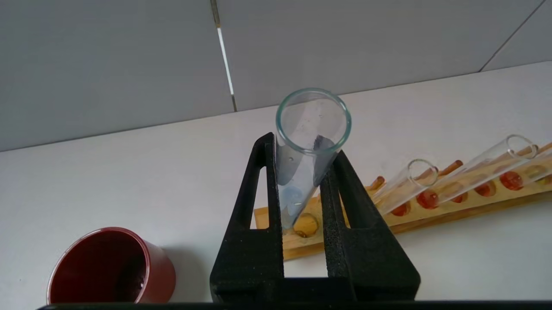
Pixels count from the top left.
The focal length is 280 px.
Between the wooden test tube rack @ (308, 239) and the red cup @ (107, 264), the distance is 20.8cm.
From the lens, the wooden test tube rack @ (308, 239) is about 24.8cm away.
